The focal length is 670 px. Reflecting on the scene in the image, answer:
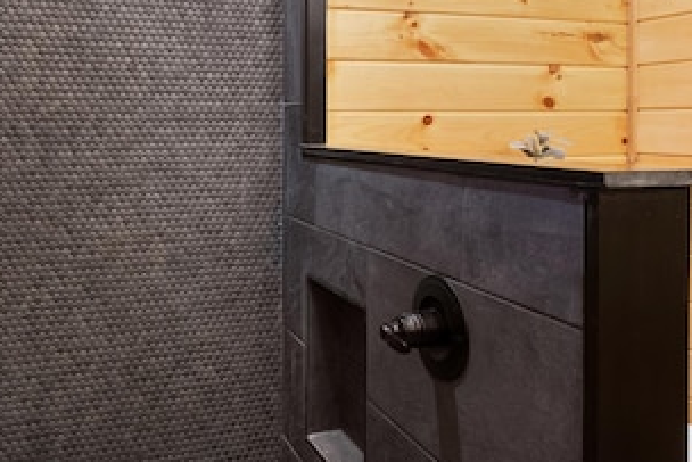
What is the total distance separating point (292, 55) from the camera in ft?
5.87

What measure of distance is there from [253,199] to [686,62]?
1279mm

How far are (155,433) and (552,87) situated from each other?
1.50m

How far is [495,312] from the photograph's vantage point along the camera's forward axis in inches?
41.2

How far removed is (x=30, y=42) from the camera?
5.20 ft

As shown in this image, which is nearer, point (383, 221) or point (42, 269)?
point (383, 221)

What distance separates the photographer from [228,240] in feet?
6.15

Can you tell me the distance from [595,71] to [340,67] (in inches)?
33.8

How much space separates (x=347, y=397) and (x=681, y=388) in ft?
3.29

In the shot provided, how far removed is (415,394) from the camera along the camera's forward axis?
4.20 ft

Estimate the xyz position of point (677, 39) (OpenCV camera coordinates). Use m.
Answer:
(0.94, -0.56, 1.97)

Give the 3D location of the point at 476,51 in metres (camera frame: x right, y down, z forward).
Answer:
(0.36, -0.52, 1.89)

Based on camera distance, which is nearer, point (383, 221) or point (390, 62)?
point (383, 221)

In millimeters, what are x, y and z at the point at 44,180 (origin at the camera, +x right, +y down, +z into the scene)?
(-783, -130, 1652)

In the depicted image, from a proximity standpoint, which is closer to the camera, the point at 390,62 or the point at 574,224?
the point at 574,224

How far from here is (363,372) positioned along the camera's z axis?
176 centimetres

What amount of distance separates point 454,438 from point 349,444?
68cm

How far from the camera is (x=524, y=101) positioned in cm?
198

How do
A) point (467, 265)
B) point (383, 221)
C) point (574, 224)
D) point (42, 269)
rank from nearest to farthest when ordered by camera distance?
point (574, 224), point (467, 265), point (383, 221), point (42, 269)

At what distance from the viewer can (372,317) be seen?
4.68ft

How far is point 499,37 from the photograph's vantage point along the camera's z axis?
1.92 metres

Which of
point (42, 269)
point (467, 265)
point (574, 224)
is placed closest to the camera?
point (574, 224)

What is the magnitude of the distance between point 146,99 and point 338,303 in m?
0.75
